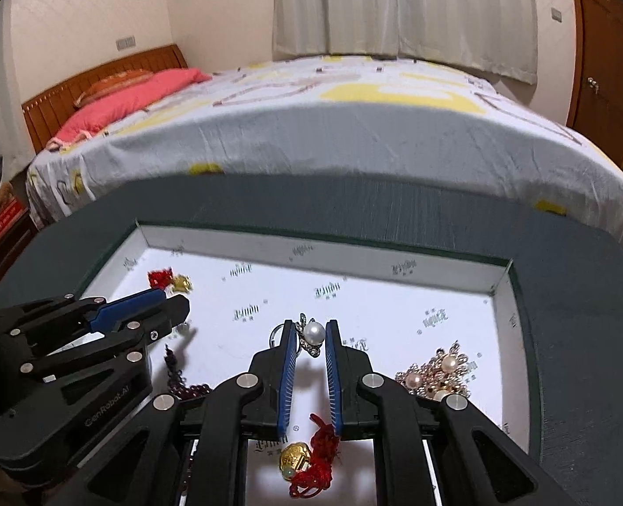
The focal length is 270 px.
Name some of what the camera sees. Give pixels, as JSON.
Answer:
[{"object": "pearl ring", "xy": [313, 332]}]

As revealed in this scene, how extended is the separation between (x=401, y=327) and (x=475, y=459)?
123 millimetres

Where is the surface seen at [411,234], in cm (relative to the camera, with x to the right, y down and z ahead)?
(9.8, -1.9, 25.4)

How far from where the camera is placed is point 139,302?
0.14 meters

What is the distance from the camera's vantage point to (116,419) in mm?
64

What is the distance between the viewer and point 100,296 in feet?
0.64

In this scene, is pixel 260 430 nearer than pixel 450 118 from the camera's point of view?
Yes

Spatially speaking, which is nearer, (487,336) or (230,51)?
(487,336)

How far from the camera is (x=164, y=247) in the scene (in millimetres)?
244

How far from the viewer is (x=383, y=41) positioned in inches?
46.19

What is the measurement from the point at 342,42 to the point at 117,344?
5.778ft

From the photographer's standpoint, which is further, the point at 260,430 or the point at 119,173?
the point at 119,173

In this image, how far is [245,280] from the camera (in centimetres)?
20.6

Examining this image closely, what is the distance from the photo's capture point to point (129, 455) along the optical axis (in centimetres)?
4.2

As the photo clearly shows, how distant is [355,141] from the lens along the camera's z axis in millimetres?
347

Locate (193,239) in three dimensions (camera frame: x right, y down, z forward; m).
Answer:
(-0.105, -0.012, 0.224)

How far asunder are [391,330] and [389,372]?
28 mm

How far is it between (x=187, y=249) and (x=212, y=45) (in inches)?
81.65
